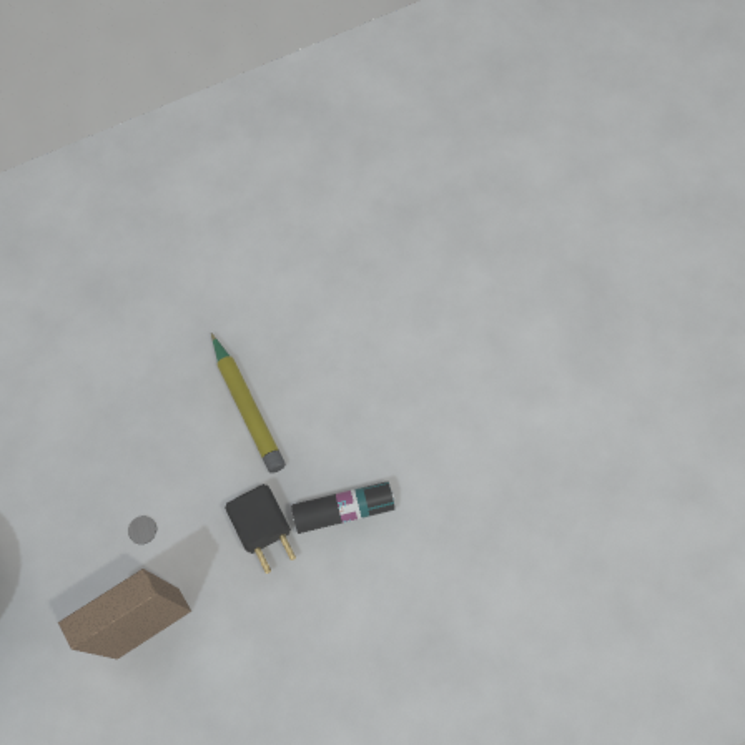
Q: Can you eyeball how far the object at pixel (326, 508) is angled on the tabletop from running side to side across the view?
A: about 13°
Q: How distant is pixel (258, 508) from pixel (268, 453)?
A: about 4 cm
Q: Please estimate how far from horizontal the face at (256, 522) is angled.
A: about 0°
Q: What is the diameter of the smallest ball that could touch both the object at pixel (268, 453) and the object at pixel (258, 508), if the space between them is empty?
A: about 1 cm
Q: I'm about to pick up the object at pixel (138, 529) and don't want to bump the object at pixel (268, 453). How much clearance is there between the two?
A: about 9 cm
